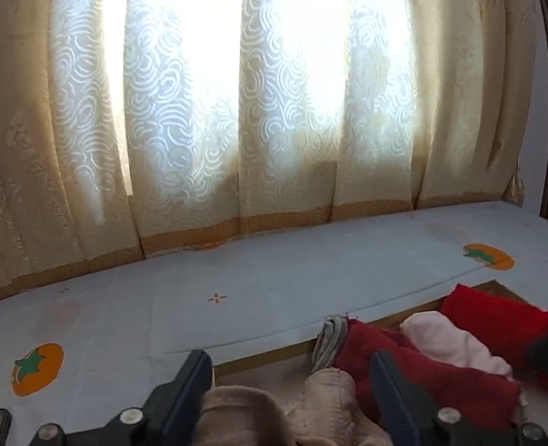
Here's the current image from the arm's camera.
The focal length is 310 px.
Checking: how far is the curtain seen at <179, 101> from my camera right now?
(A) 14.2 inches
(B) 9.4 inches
A
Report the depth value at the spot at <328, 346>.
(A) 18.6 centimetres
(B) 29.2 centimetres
A
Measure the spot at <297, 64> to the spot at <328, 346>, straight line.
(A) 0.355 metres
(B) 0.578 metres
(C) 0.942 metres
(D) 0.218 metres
A
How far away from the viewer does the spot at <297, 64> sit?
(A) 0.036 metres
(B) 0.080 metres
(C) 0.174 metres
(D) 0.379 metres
D
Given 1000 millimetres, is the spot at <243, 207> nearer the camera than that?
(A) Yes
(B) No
A
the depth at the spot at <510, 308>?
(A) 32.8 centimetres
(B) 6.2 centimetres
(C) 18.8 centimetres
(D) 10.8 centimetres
C
